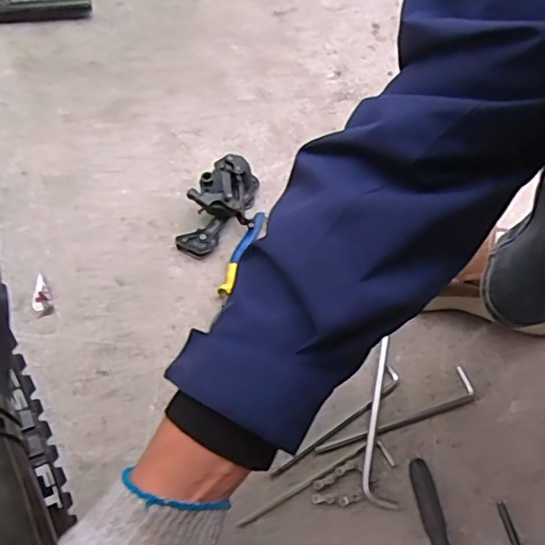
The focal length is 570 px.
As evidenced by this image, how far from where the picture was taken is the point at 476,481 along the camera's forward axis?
56.5cm

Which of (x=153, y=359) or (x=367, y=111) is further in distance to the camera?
(x=153, y=359)

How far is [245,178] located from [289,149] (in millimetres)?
116

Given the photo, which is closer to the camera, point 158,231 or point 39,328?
point 39,328

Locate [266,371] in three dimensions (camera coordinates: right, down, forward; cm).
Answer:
(-0.3, 5.5, 32.0)

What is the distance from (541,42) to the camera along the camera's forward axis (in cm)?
24.3

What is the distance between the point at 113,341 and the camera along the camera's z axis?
613mm

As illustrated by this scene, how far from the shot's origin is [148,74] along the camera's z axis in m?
0.856

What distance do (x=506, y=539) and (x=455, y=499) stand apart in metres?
0.054

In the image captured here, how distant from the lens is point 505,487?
56.3 cm

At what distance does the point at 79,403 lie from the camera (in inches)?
22.53

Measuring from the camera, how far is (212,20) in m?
0.950

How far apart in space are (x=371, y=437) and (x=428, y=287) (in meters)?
0.286

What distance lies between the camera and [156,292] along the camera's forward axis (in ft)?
2.141

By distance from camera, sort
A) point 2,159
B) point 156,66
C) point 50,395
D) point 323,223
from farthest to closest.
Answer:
1. point 156,66
2. point 2,159
3. point 50,395
4. point 323,223

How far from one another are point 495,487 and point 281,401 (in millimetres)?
349

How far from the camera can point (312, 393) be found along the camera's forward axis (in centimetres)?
33.5

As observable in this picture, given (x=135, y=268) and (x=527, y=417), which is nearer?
(x=527, y=417)

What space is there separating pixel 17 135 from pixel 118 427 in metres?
0.435

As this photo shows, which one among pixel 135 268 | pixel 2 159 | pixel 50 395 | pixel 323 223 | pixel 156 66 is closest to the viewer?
pixel 323 223

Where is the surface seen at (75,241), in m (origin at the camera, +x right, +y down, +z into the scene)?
(-0.233, -0.037, 0.680)

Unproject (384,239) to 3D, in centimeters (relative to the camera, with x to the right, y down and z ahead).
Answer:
(6.1, -1.8, 31.3)

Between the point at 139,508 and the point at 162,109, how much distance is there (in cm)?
62.7
